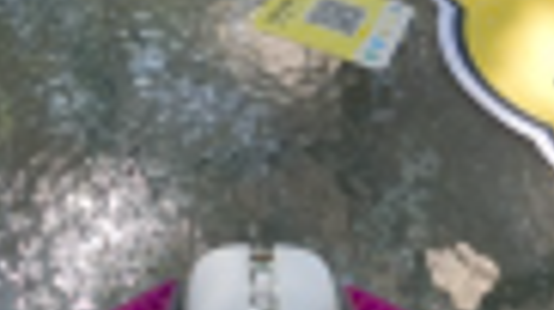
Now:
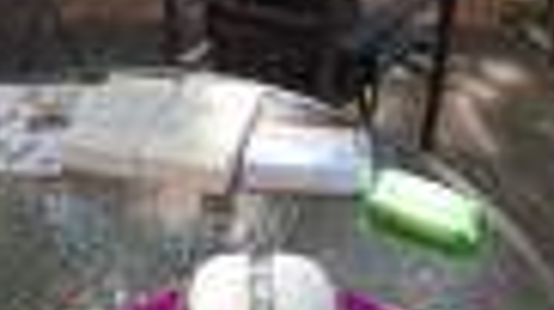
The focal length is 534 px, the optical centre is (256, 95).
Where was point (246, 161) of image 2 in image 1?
out of view
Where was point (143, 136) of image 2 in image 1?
out of view
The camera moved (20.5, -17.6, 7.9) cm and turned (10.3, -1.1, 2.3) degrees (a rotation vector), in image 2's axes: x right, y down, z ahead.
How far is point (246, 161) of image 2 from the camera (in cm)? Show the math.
Same point in image 1: out of view, so can't triangulate
Estimated depth ≈ 43.9 cm
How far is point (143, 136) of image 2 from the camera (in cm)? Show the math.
Same point in image 1: out of view, so can't triangulate
Estimated depth ≈ 45.3 cm
